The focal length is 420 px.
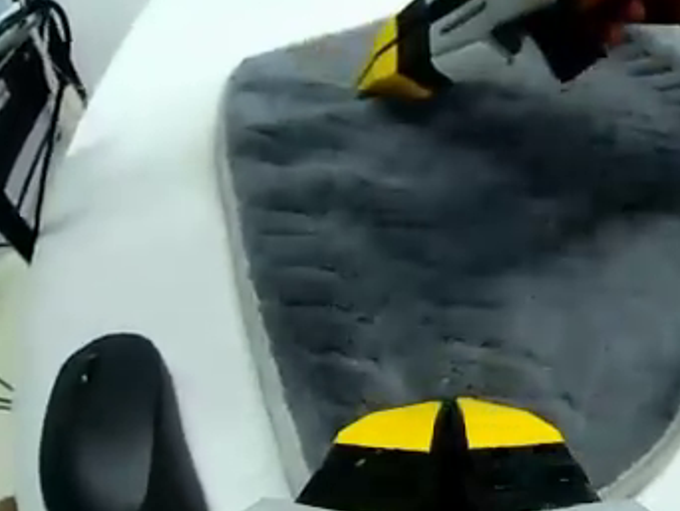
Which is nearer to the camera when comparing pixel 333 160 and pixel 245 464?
pixel 245 464

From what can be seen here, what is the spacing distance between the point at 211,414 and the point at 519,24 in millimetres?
193

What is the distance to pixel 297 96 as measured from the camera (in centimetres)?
23.7

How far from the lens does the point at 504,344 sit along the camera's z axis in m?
0.13

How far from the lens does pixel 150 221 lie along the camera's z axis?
0.21 m

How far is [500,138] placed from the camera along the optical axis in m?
0.19

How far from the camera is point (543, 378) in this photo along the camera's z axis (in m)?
0.12

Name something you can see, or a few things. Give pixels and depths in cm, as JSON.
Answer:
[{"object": "white table", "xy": [146, 237], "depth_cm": 20.7}, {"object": "towel", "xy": [511, 257], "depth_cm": 14.8}]

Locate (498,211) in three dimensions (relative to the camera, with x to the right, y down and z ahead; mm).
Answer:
(64, -17, 162)

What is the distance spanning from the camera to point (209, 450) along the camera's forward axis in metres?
0.13

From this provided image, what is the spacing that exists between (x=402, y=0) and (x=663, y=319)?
0.35 metres

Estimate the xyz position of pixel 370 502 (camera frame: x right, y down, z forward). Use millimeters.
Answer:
(3, 46, 69)

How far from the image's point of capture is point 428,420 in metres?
0.10

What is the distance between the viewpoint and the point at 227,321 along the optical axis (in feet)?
0.54

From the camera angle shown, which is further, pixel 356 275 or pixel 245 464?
pixel 356 275

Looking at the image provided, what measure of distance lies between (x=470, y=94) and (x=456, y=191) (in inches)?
2.78

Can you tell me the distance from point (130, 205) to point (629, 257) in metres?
0.26
